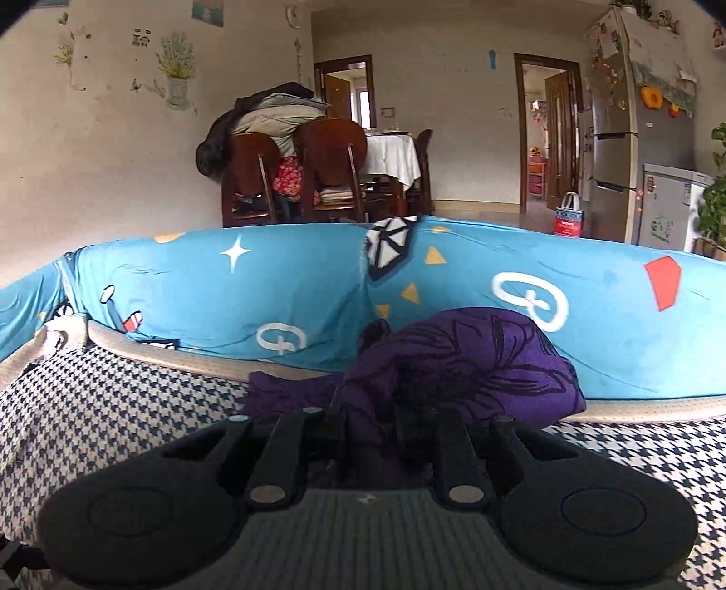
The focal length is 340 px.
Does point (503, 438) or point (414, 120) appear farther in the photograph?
point (414, 120)

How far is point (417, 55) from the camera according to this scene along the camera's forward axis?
304.3 centimetres

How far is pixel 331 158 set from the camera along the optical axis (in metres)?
1.44

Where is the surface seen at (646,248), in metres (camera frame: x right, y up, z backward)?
(0.326, 0.077, -0.286)

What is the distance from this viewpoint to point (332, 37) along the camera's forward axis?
3.08 m

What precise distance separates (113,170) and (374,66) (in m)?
3.47

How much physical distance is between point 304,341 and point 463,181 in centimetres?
375.2

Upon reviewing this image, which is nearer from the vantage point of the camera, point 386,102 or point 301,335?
point 301,335

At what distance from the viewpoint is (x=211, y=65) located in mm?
1347

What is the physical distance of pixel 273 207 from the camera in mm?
1566

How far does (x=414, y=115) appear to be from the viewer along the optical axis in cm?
340.6

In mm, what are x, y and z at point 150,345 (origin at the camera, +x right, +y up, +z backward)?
(-349, -48, -469)

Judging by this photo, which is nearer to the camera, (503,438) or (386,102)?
(503,438)

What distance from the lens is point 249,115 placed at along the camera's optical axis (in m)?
1.29

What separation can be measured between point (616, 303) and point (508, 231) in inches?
5.69

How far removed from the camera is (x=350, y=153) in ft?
4.62

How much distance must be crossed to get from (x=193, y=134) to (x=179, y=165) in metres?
0.20
